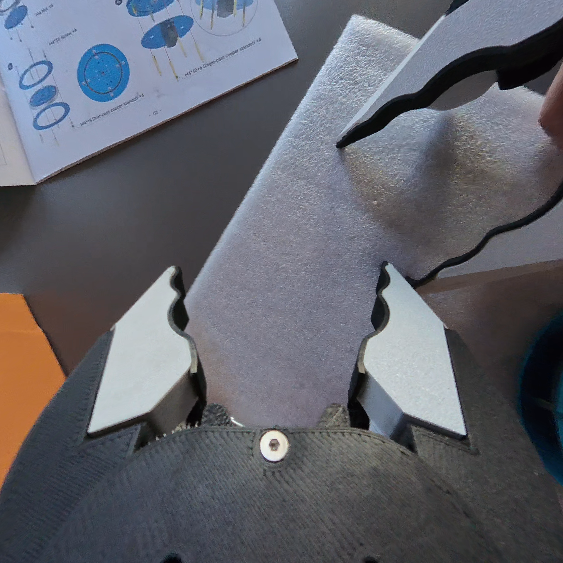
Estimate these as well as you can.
Give an estimate of the distance between the surface at (408, 262) and the surface at (263, 242). I need it in millimetres. Digits only.
92
What's the depth of the surface at (30, 202) in this frame (millimetres)? Digits only.
176
Checking: how far is the surface at (225, 326) from my camera right now (millimetres)? Digits only.
158
Along the viewing direction, how far away is the surface at (0, 284) (millimetres)? Digits only.
176
